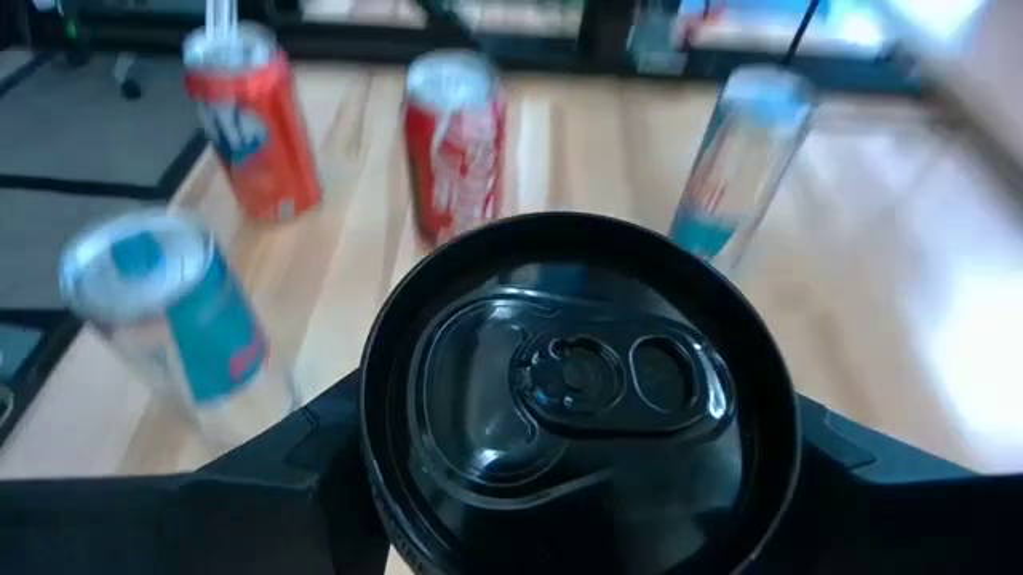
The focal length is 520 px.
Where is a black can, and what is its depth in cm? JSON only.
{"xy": [581, 428], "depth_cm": 6.3}
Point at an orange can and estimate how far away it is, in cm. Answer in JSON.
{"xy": [240, 82], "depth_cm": 31.2}
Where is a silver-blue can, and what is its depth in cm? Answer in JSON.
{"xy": [758, 126], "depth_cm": 27.6}
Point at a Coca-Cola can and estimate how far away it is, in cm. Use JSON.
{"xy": [456, 104], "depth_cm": 29.1}
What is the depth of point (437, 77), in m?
0.31
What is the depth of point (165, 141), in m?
0.45
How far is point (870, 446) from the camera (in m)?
0.06
